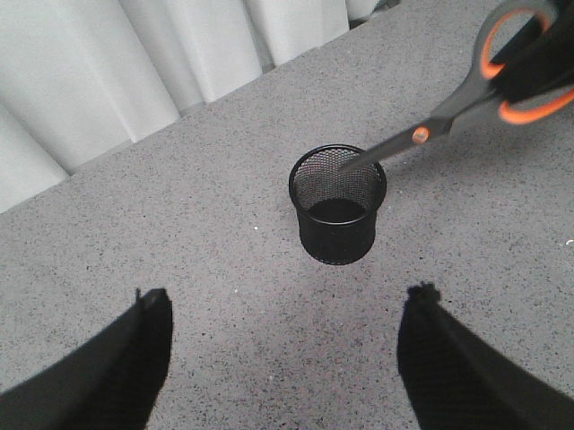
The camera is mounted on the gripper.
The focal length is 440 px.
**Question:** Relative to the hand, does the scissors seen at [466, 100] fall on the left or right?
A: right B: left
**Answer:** A

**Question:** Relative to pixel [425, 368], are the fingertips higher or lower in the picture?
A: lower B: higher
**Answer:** B

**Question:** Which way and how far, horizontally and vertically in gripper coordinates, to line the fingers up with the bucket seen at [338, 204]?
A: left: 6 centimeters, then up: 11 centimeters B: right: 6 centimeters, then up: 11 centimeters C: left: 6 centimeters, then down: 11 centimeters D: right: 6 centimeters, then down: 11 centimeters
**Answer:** D

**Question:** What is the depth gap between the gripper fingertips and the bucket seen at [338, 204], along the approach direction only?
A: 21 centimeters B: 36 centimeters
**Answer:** B

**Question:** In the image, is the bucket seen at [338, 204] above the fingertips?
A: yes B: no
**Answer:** A

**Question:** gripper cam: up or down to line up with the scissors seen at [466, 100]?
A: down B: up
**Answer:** B

